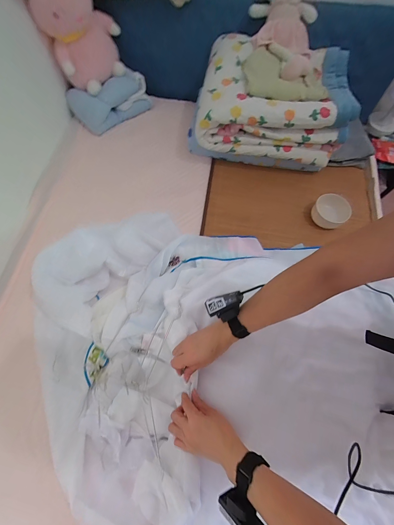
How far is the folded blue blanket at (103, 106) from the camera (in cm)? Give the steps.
Edges: (70, 111), (146, 84)
Actual size: about 30.5 cm
Apparent size = sqrt((146 - 70)^2 + (111 - 84)^2) = 81 px
Focal length: about 230 px
Distance = focal length * actual size / apparent size = 230 * 30.5 / 81 = 86.6 cm
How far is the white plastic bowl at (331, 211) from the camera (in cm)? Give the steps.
Edges: (310, 212), (352, 212)
Actual size: about 13.7 cm
Apparent size = 352 - 310 = 42 px
Distance = focal length * actual size / apparent size = 230 * 13.7 / 42 = 75.0 cm
